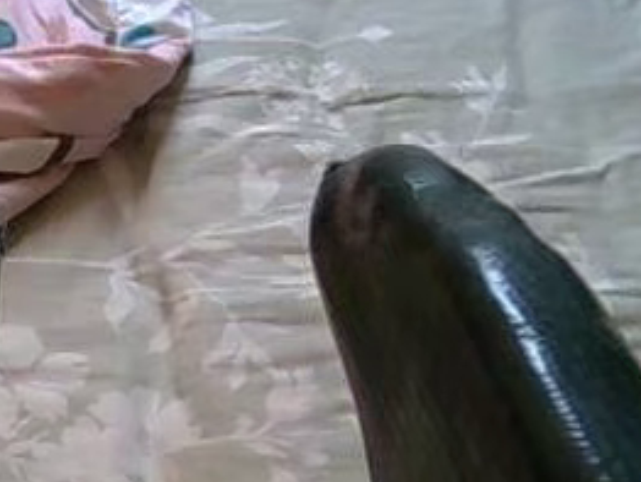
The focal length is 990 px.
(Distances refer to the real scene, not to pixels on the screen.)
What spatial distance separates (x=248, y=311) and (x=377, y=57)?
18.7 cm

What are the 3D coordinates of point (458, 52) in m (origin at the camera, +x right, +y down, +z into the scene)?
(0.067, -0.093, 0.516)

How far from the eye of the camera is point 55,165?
0.394 m

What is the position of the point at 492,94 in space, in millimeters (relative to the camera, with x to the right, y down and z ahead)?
(81, -69, 494)

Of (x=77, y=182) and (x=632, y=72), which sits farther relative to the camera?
(x=632, y=72)

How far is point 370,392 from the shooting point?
87 mm

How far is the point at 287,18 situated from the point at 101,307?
8.75 inches

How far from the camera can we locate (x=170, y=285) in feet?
1.232

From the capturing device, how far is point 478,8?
0.546 meters

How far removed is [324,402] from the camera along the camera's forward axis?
1.133ft

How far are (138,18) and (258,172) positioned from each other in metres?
0.114

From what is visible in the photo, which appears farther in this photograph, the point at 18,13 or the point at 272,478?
the point at 18,13

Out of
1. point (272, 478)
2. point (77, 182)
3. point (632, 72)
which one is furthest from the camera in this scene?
point (632, 72)

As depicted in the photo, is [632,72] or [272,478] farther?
[632,72]

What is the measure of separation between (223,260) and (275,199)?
0.144 feet

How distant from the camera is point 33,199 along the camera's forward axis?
1.270ft

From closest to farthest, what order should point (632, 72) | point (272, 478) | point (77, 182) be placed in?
point (272, 478) < point (77, 182) < point (632, 72)

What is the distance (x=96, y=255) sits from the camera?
1.251 feet

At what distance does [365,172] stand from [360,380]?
19 millimetres

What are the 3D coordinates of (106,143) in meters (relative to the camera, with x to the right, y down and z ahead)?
(-0.091, -0.042, 0.414)

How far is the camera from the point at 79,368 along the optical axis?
33.8 centimetres

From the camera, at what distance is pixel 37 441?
312 mm

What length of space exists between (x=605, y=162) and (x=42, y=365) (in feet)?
0.886
